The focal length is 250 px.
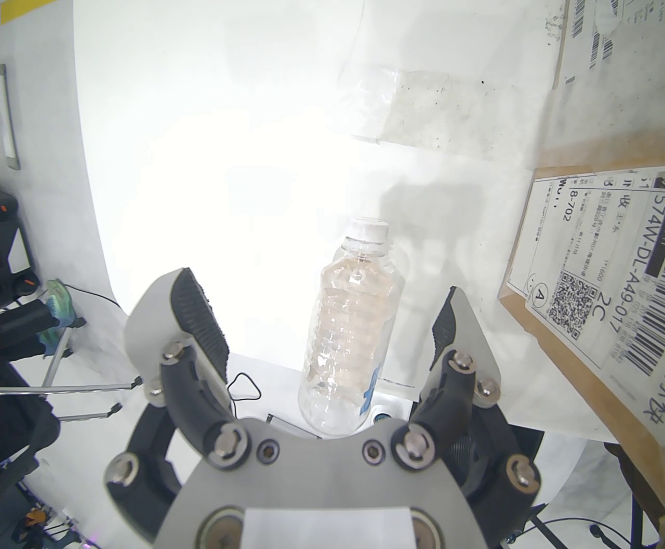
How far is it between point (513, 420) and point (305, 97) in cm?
34.2

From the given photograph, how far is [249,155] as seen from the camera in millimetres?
205

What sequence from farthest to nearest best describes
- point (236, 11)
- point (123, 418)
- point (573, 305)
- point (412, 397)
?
point (123, 418) > point (412, 397) > point (236, 11) > point (573, 305)

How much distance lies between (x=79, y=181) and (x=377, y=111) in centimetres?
141.3

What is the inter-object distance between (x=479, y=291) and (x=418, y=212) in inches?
3.22

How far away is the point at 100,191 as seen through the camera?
25.6 centimetres

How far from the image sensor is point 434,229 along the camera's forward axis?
0.190 m

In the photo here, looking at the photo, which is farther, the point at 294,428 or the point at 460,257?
the point at 294,428

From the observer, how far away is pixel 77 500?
2239 millimetres

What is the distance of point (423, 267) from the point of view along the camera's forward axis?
20.2 cm

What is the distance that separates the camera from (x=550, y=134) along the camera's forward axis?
0.468ft

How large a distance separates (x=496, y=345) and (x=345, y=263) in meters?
0.156

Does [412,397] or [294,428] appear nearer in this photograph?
[412,397]

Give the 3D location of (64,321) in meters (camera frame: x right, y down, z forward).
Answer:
(-1.418, 0.243, 1.255)

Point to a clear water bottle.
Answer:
[354,333]

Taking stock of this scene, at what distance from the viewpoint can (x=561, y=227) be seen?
12.6 centimetres

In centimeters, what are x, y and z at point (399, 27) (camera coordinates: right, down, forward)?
(4.9, -16.3, 15.1)

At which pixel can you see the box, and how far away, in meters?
[587,271], 0.105 meters

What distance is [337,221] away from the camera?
20.6cm
